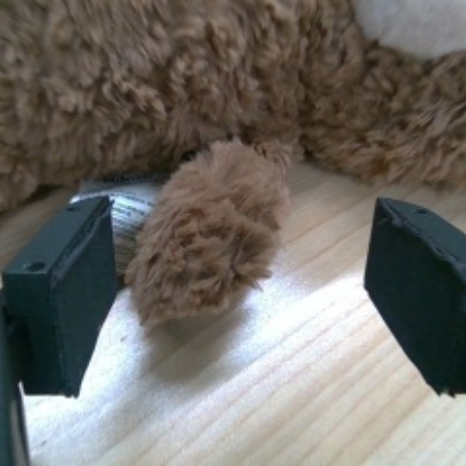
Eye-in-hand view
Of the furry paw located at (212, 233) and the white label located at (129, 199), the one in front from the camera's view is the furry paw.
The width of the furry paw located at (212, 233) is 36 mm.
Lengthwise, the furry paw located at (212, 233) comes in at around 53 mm.
